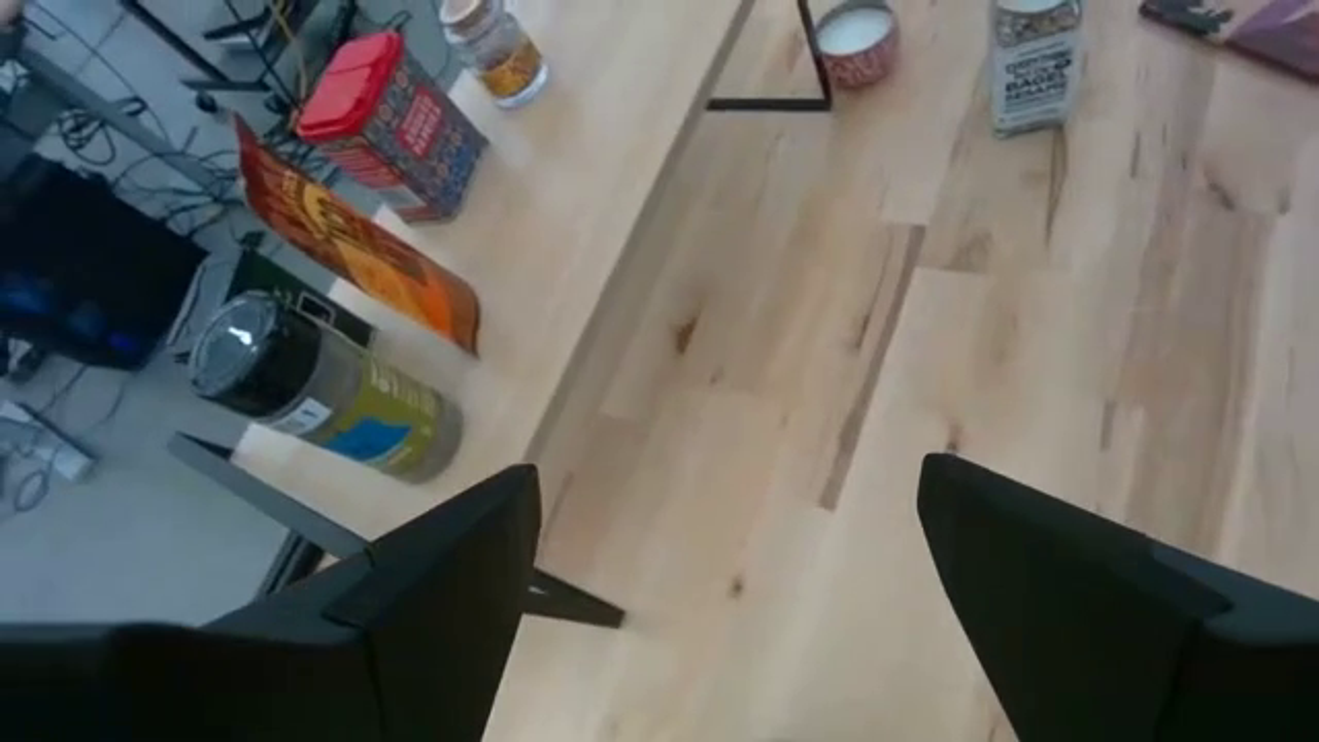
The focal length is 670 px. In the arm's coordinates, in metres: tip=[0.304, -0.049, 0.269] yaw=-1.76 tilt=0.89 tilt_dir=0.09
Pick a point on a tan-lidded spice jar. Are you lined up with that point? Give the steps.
Tan-lidded spice jar: at (487, 38)
Where the gripper would land if lowered straight down: (865, 658)
Offset right in the picture ≈ -0.150 m
Offset up in the picture ≈ 0.314 m
Picture right, in the arm's axes = (cos(yaw), sin(yaw)) = (cos(-1.76), sin(-1.76)) = (-0.188, -0.982)
Picture up, in the arm's axes = (-sin(yaw), cos(yaw)) = (0.982, -0.188)
Move = offset right × picture right + offset up × picture up = -0.150 × (-0.188, -0.982) + 0.314 × (0.982, -0.188) = (0.337, 0.088) m
Goal = tip + move = (0.304, -0.049) + (0.337, 0.088) = (0.641, 0.039) m
Length of the move = √(0.337² + 0.088²) = 0.348 m
Lined up (within 0.02 m)? 0.348 ≥ 0.02, so no
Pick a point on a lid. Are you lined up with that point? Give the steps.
Lid: at (258, 341)
Where the gripper would land if lowered straight down: (865, 658)
Offset right in the picture ≈ -0.175 m
Offset up in the picture ≈ 0.087 m
Picture right, in the arm's axes = (cos(yaw), sin(yaw)) = (cos(-1.76), sin(-1.76)) = (-0.188, -0.982)
Picture up, in the arm's axes = (-sin(yaw), cos(yaw)) = (0.982, -0.188)
Move = offset right × picture right + offset up × picture up = -0.175 × (-0.188, -0.982) + 0.087 × (0.982, -0.188) = (0.118, 0.155) m
Goal = tip + move = (0.304, -0.049) + (0.118, 0.155) = (0.422, 0.106) m
Length of the move = √(0.118² + 0.155²) = 0.195 m
Lined up (within 0.02 m)? 0.195 ≥ 0.02, so no
